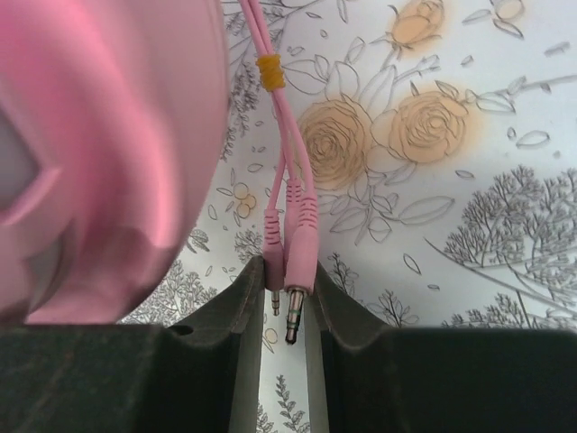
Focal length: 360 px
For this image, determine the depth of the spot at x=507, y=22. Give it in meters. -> Roughly 0.116 meters
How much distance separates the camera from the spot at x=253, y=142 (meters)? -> Roughly 0.174 meters
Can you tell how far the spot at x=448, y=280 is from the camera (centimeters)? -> Roughly 12.7 centimeters
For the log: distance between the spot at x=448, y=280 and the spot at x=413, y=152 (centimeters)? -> Roughly 4.8 centimeters
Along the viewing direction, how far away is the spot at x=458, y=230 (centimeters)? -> Roughly 12.5 centimeters
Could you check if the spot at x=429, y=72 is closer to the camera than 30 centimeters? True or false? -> True
